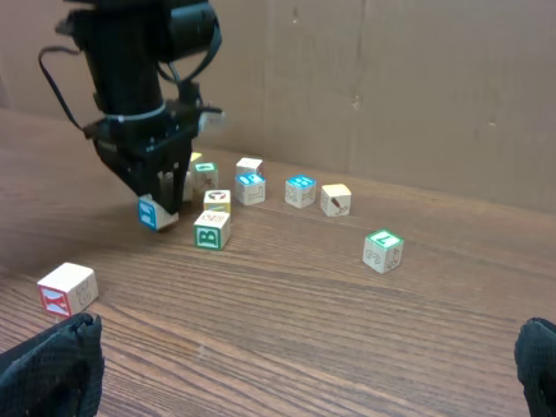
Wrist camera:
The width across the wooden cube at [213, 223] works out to 1.5 in.
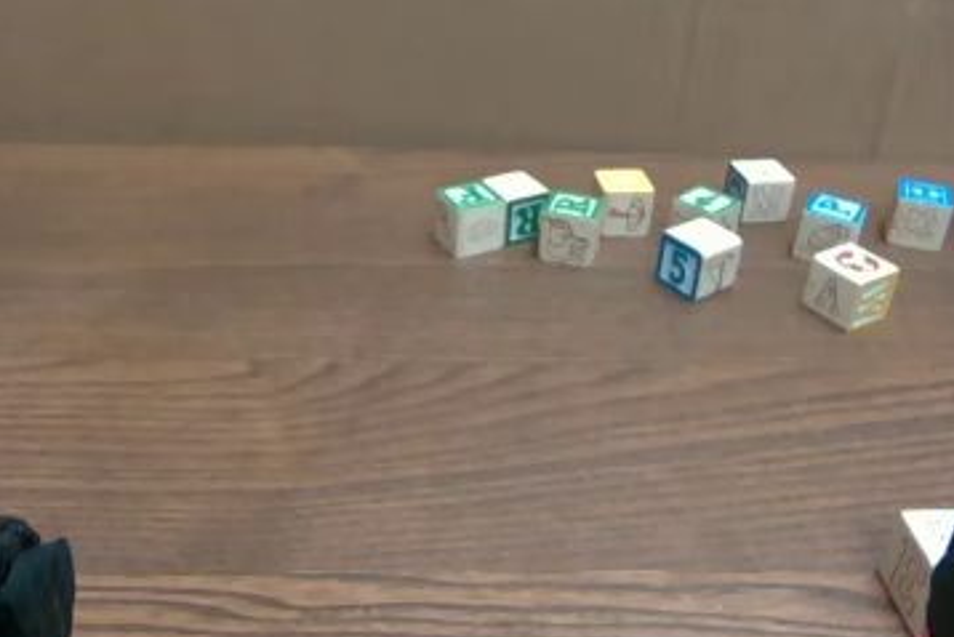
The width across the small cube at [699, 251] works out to 1.7 in.
